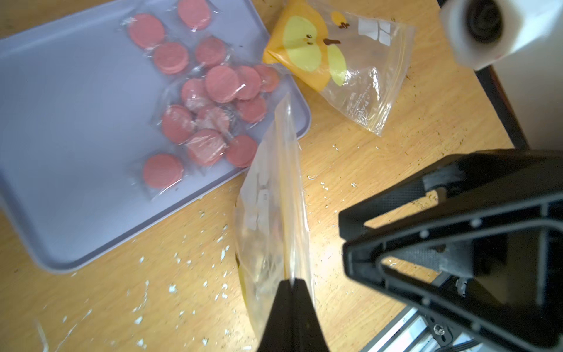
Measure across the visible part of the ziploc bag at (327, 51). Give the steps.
Physical size ~ 19.7 cm
Opposite edges: (274, 29), (401, 83)
Apparent size = sqrt((401 - 274)**2 + (83 - 29)**2) = 138 px
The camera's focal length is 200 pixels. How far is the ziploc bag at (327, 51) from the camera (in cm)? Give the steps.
Depth = focal length * physical size / apparent size = 200 * 19.7 / 138 = 28.6 cm
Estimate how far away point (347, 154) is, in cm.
32.3
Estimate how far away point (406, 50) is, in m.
0.294
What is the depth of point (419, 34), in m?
0.370
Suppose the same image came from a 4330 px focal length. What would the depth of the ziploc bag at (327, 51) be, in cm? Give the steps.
Depth = focal length * physical size / apparent size = 4330 * 19.7 / 138 = 618.1 cm
